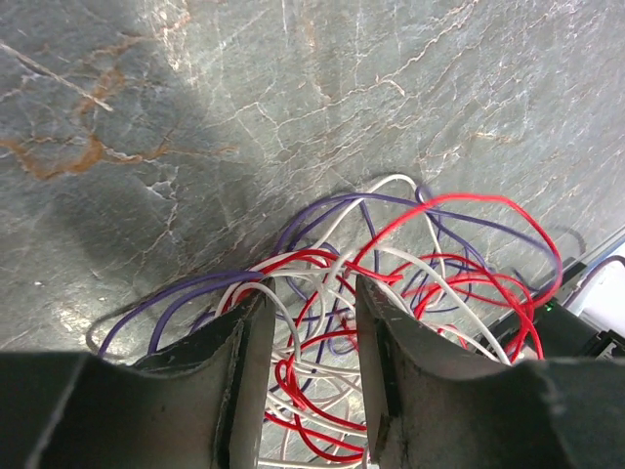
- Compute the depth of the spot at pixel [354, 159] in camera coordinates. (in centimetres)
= 14.2
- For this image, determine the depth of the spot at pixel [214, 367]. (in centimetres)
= 6.6
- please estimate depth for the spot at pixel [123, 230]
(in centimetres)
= 10.5
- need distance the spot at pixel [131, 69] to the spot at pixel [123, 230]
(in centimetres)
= 4.3
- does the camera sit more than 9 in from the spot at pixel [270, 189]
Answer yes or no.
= No
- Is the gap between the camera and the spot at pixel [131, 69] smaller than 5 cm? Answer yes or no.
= No
